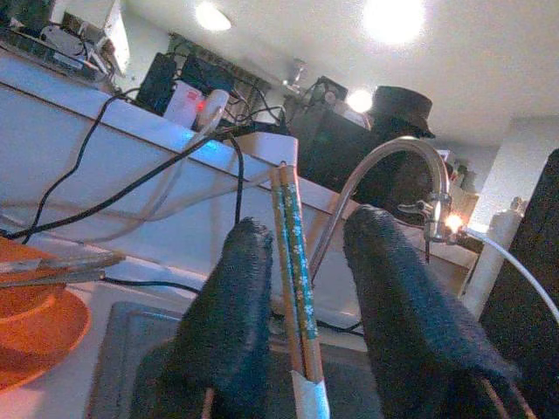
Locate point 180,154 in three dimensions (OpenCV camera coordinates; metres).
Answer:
(-0.122, -0.069, 0.417)

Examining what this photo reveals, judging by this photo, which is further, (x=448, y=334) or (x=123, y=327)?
(x=123, y=327)

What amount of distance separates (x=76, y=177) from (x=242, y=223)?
408mm

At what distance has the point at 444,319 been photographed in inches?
2.45

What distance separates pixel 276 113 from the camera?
537 mm

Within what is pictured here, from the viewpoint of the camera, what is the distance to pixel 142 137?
42.9 centimetres

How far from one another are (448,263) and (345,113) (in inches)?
13.82

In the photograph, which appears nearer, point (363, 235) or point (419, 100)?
point (363, 235)

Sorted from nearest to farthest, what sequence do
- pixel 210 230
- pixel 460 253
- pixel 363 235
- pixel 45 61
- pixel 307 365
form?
1. pixel 363 235
2. pixel 307 365
3. pixel 45 61
4. pixel 210 230
5. pixel 460 253

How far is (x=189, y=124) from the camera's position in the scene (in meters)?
0.50

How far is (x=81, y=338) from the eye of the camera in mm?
319

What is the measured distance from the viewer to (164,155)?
0.45 metres

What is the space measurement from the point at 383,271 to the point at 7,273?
0.32m

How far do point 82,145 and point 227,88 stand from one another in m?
0.21

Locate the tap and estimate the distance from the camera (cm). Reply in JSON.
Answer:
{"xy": [420, 147], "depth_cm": 42.2}

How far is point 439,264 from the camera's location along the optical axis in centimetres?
68.0

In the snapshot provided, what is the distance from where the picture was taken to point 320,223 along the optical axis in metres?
0.57

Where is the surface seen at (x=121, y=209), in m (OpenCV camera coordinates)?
(-0.209, -0.004, 0.455)
